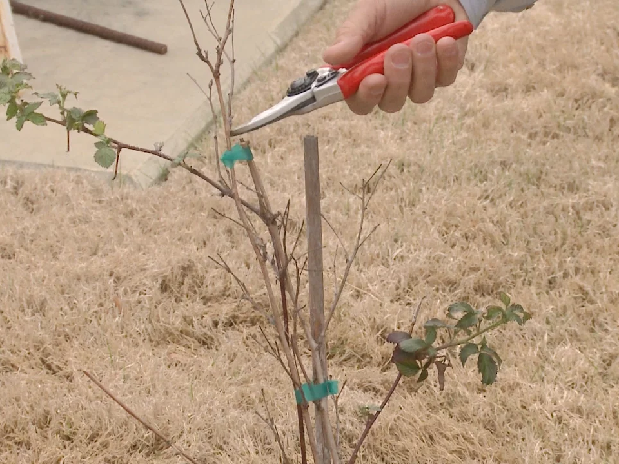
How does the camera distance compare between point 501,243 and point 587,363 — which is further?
point 501,243

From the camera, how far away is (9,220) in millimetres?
2585

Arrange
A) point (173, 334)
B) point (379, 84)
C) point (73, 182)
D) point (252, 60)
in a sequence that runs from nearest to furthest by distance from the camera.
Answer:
point (379, 84) → point (173, 334) → point (73, 182) → point (252, 60)

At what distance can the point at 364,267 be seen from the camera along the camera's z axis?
2406 mm

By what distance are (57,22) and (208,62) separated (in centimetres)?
307

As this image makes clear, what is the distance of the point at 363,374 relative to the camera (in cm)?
206

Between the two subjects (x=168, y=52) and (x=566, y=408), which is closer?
(x=566, y=408)

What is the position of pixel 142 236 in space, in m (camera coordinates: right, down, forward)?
(-0.55, 0.01, 2.52)

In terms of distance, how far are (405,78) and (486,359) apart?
47 cm

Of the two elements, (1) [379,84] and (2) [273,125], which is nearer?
(1) [379,84]

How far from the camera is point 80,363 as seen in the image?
2076mm

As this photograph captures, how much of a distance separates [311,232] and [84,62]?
2.82m

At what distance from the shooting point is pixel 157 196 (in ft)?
8.89

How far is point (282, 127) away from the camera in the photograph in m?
3.13

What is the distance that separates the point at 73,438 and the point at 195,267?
682 mm

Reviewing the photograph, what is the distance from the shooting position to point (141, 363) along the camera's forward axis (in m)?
2.08

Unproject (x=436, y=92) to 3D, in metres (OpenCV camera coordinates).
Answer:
(0.55, -0.60, 3.28)

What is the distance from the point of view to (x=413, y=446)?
1824 mm

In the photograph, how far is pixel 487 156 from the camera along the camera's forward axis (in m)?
2.89

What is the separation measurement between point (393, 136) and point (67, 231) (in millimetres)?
1307

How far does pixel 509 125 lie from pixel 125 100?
1.64 meters

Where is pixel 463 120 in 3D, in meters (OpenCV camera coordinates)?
(0.63, -0.46, 3.14)

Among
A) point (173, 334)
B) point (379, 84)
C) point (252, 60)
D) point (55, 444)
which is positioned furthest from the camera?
point (252, 60)
